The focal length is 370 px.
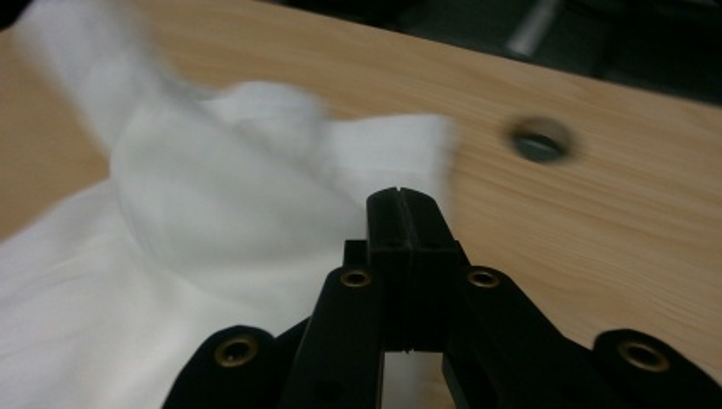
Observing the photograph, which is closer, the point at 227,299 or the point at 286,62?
the point at 227,299

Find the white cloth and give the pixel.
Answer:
(213, 222)

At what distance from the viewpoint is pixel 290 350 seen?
63mm

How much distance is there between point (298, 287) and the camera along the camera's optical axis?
19.1cm

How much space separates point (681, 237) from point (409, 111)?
0.184m

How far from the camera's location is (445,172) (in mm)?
241

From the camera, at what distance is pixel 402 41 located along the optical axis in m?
0.342

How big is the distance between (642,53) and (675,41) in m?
0.158

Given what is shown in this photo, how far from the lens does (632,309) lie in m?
0.181

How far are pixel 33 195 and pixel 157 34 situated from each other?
20.9 cm

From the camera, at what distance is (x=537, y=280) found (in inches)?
7.60

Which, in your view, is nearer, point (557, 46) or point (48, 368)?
point (48, 368)

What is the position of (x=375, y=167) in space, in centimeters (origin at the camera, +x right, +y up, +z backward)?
(1.0, 2.4, -24.7)

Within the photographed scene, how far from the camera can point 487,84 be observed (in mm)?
297

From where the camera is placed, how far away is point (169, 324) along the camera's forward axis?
18.1cm

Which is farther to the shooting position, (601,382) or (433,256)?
(433,256)

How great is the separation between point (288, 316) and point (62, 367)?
0.107 meters

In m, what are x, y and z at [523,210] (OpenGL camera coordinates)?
(0.098, -0.004, -0.221)
